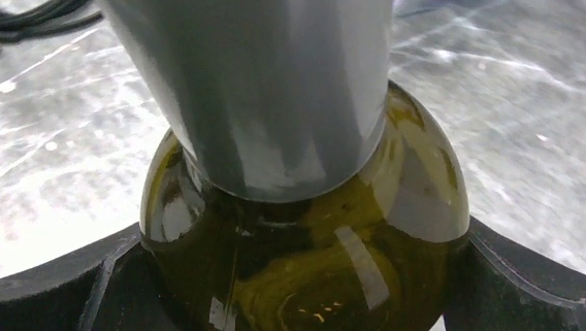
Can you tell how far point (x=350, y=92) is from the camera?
69 millimetres.
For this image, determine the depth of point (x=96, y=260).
95 millimetres.
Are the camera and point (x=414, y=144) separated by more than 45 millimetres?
Yes.
